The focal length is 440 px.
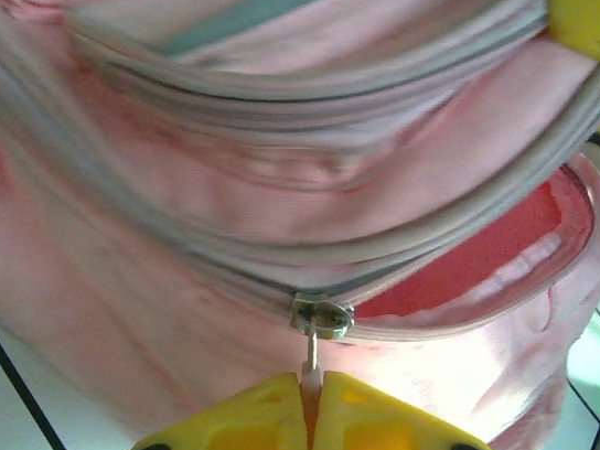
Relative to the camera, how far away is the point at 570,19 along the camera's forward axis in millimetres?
113

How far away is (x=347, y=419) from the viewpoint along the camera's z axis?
0.07 meters

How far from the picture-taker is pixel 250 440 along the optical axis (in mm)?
71

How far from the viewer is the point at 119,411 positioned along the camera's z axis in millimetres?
189

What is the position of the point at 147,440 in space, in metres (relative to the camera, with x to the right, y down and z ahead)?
(-0.023, 0.033, 0.065)

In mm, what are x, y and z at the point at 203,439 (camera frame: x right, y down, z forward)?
(-15, 33, 65)

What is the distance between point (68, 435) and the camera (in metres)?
0.18

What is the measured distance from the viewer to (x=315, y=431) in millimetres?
68

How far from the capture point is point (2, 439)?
6.69 inches

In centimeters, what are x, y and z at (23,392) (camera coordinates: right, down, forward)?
(-11.8, 7.1, 18.0)

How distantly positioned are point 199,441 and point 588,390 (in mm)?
389

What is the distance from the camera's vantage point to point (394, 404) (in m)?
0.08

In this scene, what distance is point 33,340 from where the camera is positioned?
0.19 meters
